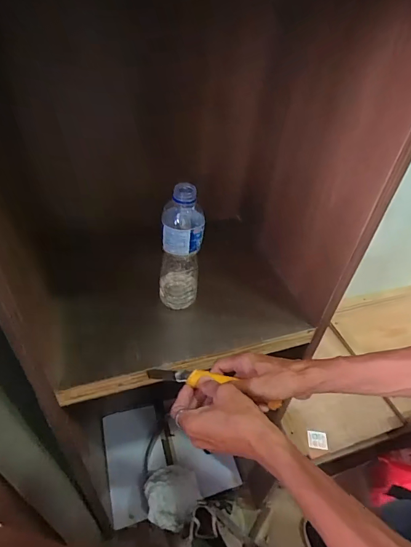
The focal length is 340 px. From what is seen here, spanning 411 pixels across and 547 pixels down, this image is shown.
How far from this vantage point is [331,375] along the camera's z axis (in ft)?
1.303

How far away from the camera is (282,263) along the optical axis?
0.581 meters

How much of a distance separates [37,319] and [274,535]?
940mm

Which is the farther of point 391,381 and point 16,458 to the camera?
point 16,458

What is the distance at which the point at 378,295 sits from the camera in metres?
1.179

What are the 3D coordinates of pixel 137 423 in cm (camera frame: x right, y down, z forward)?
(-22.7, 50.3, 115.1)

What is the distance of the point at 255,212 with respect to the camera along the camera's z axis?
0.595 meters

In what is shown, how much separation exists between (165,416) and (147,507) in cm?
28.6

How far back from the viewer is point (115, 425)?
3.739 feet

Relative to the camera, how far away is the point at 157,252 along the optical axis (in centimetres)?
67.6

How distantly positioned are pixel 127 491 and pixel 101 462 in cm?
16.3

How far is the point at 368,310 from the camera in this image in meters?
1.161

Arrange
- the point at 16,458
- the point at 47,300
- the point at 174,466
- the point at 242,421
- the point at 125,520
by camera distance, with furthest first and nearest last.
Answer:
the point at 174,466 → the point at 125,520 → the point at 16,458 → the point at 47,300 → the point at 242,421

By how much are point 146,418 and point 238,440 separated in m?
0.896

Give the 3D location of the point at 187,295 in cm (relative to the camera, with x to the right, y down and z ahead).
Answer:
(-2.8, 3.5, 54.0)

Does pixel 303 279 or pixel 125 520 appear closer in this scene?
pixel 303 279

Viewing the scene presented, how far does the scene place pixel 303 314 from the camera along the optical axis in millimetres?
564

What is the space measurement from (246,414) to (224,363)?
0.103 meters

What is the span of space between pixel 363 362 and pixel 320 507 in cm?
15.8

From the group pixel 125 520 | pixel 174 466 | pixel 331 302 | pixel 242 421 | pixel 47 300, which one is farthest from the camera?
pixel 174 466

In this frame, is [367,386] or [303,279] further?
[303,279]

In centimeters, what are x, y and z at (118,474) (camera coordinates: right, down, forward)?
(-26.9, 62.1, 106.4)

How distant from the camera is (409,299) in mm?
1182
